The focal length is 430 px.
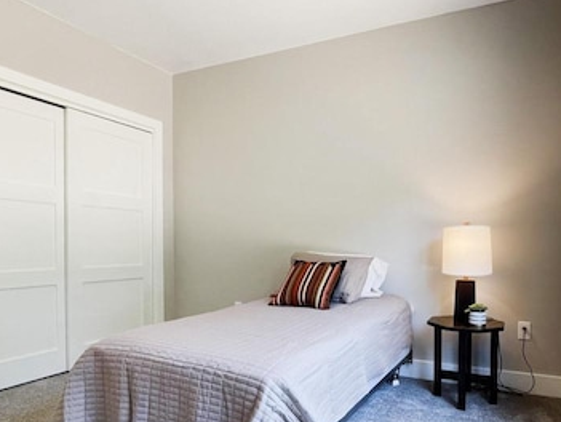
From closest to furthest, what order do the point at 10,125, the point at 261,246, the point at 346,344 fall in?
the point at 346,344
the point at 10,125
the point at 261,246

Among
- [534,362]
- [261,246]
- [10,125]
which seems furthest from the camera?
[261,246]

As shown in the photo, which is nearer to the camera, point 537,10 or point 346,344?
point 346,344

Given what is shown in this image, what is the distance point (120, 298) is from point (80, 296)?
1.17 ft

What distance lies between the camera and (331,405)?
5.39 feet

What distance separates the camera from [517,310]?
2.58 meters

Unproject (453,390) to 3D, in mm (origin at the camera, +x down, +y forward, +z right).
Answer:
(1183, 2568, 1137)

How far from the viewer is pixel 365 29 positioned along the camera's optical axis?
324 cm

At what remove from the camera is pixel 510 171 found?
2.68 m

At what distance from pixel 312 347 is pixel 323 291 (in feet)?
3.24

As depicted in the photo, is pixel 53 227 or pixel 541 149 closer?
pixel 541 149

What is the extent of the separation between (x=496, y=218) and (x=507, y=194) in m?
0.17

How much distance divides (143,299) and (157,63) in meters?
2.03

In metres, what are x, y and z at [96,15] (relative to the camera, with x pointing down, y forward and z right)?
(-1.29, 3.24, -1.21)

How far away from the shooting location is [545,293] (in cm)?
251

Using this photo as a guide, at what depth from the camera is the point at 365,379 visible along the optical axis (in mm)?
1989

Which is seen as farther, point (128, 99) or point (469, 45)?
point (128, 99)

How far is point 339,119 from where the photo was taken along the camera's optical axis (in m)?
3.30

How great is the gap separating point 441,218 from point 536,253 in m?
0.64

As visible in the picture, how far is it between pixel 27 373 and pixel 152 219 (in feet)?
4.88

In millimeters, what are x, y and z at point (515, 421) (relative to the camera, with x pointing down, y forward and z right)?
(1130, 2046, 1264)

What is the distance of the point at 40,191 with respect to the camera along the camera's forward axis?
3.13 meters

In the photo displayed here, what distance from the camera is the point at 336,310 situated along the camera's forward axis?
2.45 meters
